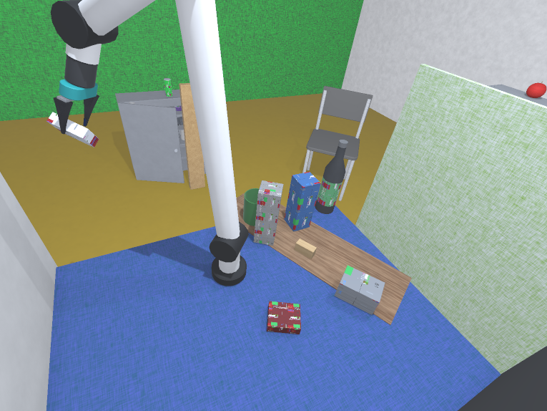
* **depth of the box at (267, 212) (mm):** 879
* **depth of the point at (296, 324) (mm):** 737
* **farther target (the point at (289, 380), the point at (317, 207)):** point at (317, 207)
* **the point at (493, 264) range from camera (mm):** 942
* **depth of the bottle at (332, 181) (mm):** 1035
* **sensor-to-point at (322, 223) distance (mm):** 1089
* **the point at (323, 193) depth (mm):** 1083
